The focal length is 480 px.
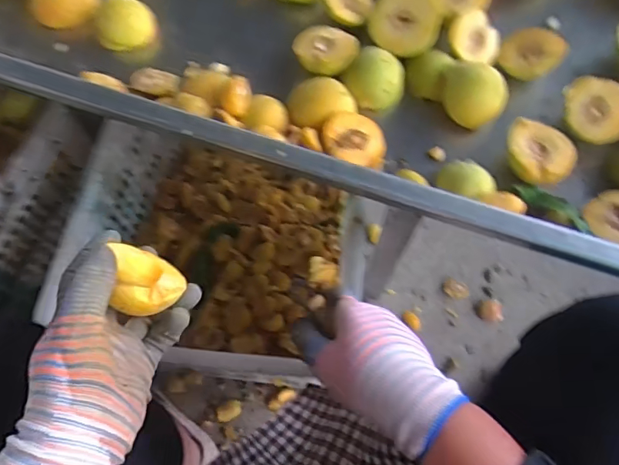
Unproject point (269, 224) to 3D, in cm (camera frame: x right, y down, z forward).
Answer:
(-6.1, -1.2, 73.2)

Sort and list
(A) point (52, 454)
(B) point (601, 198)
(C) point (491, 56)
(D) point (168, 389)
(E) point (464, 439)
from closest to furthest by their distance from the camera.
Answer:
(A) point (52, 454) < (E) point (464, 439) < (B) point (601, 198) < (C) point (491, 56) < (D) point (168, 389)

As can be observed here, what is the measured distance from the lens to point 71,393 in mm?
275

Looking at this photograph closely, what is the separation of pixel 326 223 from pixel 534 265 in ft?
1.278

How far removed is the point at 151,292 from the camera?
0.358 metres

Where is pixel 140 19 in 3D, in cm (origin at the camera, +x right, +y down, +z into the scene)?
(-17.7, -22.3, 50.6)

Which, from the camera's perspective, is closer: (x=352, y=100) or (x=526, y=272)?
(x=352, y=100)

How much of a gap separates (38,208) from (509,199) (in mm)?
620

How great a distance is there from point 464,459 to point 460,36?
1.278 ft

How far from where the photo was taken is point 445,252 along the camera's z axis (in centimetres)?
85.7

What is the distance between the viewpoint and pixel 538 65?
47.1 centimetres

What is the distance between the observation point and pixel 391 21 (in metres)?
0.489

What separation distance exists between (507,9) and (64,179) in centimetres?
65.5

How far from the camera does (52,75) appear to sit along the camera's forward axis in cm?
44.9

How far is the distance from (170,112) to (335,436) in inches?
15.07

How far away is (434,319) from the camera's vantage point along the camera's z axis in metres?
0.827

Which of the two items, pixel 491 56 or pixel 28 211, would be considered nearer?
pixel 491 56

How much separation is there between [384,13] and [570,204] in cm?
26.6

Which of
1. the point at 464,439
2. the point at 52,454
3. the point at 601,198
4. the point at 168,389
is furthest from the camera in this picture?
the point at 168,389

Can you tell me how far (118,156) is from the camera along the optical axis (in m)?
0.649

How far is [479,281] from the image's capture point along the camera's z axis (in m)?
0.862

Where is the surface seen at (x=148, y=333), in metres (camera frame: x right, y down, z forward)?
(-0.125, 0.079, 0.376)
